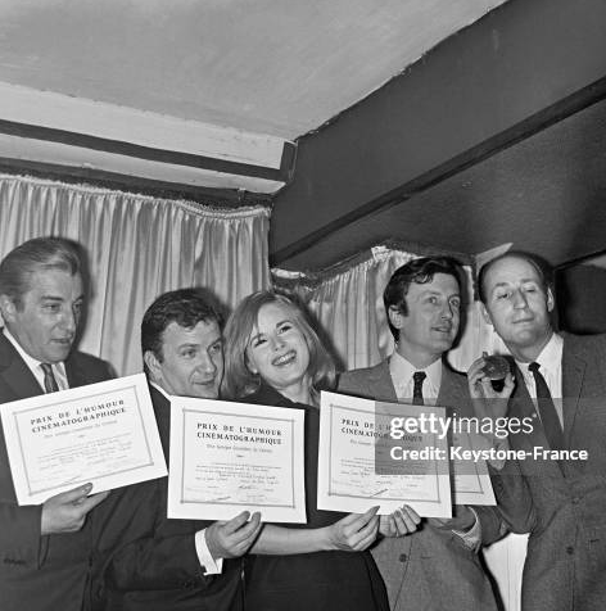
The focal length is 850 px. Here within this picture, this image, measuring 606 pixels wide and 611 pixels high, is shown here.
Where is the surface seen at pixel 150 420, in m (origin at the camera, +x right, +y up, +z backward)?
(-0.25, -0.19, -1.42)

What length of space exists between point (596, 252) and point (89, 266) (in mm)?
1058

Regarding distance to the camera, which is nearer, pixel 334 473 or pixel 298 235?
pixel 334 473

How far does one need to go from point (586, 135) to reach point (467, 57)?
0.89 feet

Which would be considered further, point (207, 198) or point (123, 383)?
point (207, 198)

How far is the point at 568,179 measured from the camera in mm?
1619

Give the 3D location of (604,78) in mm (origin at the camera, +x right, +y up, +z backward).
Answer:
(459, 345, -1285)

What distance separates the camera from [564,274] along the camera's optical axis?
1.79m

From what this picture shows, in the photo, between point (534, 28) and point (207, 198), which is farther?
point (207, 198)

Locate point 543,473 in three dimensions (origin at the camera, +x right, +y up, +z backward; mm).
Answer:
(459, -319, -1609)

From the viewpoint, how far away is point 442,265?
1837mm

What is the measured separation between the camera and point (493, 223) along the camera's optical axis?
1773mm

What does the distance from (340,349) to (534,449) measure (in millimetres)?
444

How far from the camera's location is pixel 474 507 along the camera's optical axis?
1612 mm

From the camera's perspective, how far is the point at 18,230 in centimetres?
163

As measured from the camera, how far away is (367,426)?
4.96 feet

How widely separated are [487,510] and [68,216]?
100 cm

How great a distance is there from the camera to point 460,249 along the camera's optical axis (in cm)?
183

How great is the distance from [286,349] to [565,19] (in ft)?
2.54

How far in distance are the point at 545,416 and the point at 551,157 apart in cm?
49

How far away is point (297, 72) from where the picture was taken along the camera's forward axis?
5.71 feet
